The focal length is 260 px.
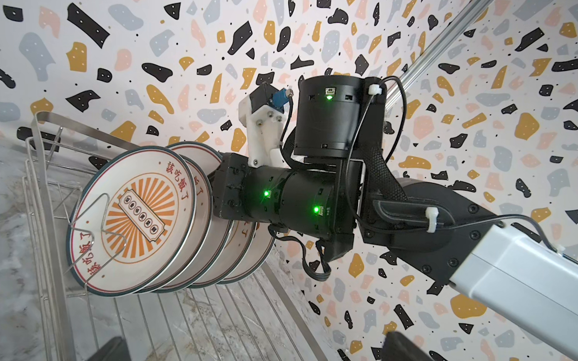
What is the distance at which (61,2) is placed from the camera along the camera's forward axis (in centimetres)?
32.1

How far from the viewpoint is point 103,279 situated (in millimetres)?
259

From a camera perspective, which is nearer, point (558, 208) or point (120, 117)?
point (120, 117)

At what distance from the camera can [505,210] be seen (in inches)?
25.64

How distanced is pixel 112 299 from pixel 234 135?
16.47 inches

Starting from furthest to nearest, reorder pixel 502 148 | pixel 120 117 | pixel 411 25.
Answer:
pixel 411 25, pixel 502 148, pixel 120 117

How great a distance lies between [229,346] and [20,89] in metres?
0.47

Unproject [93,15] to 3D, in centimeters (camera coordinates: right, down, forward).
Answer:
(-27.7, -21.8, 34.8)

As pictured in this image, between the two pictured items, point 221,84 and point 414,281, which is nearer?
point 221,84

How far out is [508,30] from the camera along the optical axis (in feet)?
2.48

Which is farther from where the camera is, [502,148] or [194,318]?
[502,148]

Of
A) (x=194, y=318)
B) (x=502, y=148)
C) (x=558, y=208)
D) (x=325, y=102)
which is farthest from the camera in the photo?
(x=502, y=148)

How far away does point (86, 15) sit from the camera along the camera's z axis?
0.34 meters

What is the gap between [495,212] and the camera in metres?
0.66

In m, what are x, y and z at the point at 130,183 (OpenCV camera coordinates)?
(-0.210, 0.004, 0.317)

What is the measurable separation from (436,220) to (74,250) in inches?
14.74

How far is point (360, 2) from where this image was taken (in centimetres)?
60.5

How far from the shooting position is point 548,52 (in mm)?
705

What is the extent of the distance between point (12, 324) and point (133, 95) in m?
0.36

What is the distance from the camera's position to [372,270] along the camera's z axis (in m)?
0.73

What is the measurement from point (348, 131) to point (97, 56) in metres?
0.40

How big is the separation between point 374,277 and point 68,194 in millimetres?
713

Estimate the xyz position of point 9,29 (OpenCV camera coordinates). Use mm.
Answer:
(-361, -184, 303)
